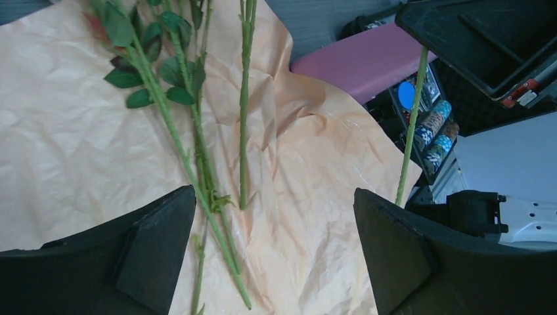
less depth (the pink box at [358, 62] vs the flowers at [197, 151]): The flowers
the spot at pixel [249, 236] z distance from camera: 323 millimeters
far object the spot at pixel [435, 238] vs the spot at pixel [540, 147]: The spot at pixel [540, 147]
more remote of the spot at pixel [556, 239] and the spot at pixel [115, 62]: The spot at pixel [556, 239]
